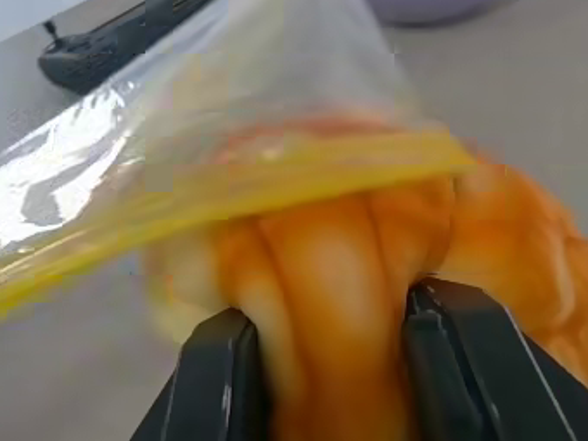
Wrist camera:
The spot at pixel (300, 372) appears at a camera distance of 7.6 cm.
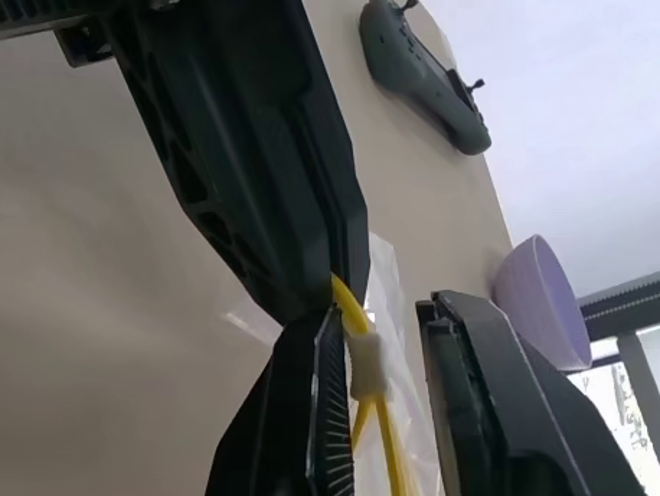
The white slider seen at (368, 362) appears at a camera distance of 9.7 cm.
